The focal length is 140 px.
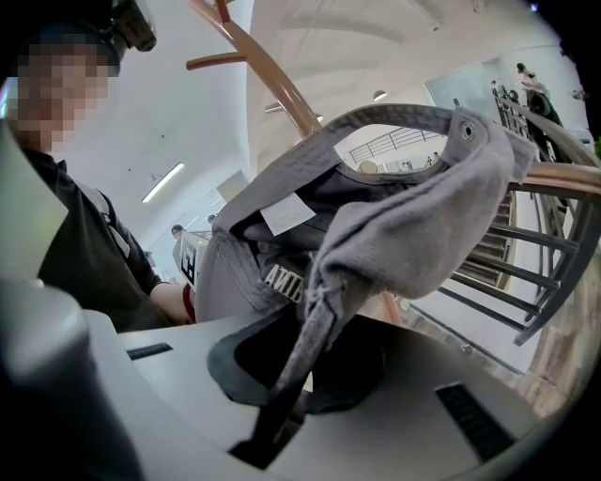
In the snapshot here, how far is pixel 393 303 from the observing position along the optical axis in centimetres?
30.6

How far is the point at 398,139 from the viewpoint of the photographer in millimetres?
4313
